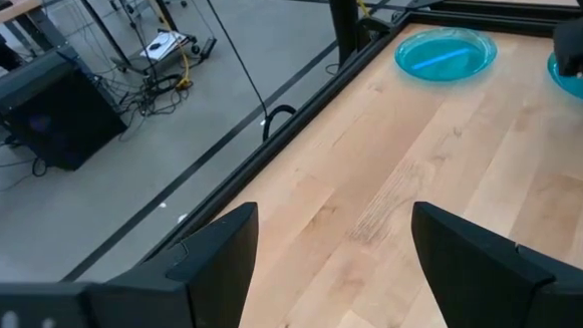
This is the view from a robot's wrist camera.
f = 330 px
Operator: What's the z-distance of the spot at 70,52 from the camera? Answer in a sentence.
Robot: The picture puts the spot at 70,52 at a depth of 2.3 metres.
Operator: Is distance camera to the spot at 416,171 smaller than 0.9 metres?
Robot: Yes
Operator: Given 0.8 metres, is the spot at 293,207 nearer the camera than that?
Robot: Yes
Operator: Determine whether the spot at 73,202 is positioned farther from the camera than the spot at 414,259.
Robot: Yes
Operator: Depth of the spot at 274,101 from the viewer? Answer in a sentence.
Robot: The picture puts the spot at 274,101 at a depth of 2.2 metres.
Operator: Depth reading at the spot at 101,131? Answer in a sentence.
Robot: Seen from the camera, the spot at 101,131 lies at a depth of 2.5 metres.
